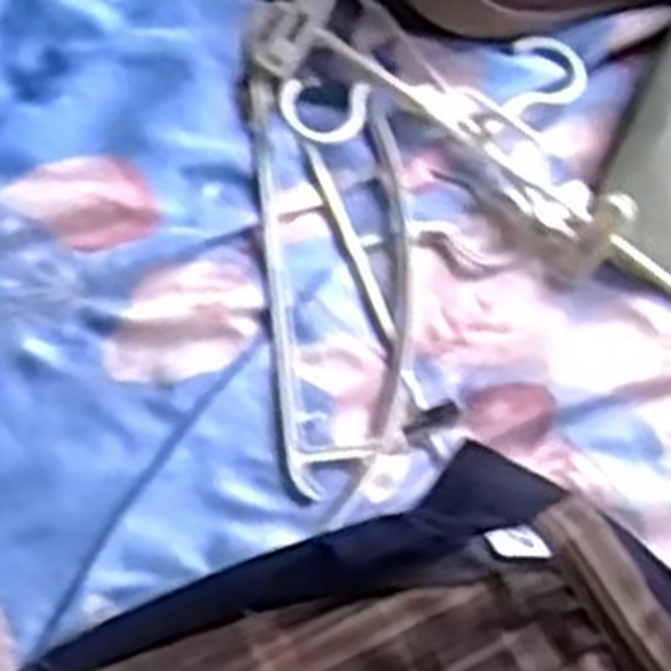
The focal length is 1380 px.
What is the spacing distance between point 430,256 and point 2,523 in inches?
12.54

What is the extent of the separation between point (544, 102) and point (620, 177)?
0.234ft

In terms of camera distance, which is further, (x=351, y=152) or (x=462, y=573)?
(x=351, y=152)

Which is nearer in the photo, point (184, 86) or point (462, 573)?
point (462, 573)

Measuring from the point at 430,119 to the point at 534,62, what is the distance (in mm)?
82

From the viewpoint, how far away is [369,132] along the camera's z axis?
90.6cm

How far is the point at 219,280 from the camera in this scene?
34.40 inches

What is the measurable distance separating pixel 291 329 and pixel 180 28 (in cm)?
22.1

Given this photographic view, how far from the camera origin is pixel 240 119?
90.8 cm

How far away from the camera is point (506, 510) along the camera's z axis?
2.742ft

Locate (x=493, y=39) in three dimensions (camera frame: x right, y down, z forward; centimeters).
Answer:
(10.7, -20.1, 93.8)

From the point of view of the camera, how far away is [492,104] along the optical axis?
90.6cm

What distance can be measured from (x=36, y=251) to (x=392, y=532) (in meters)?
0.282

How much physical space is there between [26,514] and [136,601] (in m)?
0.086

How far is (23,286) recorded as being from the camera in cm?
85.4

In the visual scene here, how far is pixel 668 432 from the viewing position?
0.867 meters

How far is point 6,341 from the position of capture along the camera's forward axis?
0.851m

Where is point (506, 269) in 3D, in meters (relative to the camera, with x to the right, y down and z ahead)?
(0.110, -0.043, 0.903)

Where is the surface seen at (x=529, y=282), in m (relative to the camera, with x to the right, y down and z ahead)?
(0.124, -0.034, 0.901)

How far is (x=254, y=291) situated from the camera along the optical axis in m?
0.873
